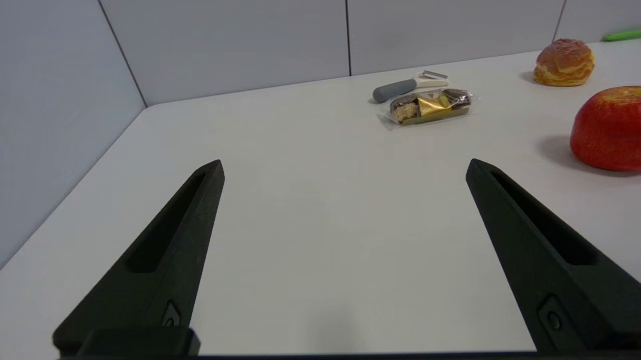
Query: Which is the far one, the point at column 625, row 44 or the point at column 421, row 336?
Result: point at column 625, row 44
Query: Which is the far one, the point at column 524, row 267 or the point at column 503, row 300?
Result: point at column 503, row 300
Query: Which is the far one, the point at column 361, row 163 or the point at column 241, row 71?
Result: point at column 241, row 71
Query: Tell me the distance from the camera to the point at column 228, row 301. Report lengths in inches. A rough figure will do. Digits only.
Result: 10
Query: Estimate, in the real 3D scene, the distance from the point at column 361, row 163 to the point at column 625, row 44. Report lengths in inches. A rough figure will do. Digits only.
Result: 25
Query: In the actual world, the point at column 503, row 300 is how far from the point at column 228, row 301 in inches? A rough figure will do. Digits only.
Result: 8
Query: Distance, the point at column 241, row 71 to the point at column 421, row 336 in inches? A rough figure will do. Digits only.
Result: 21
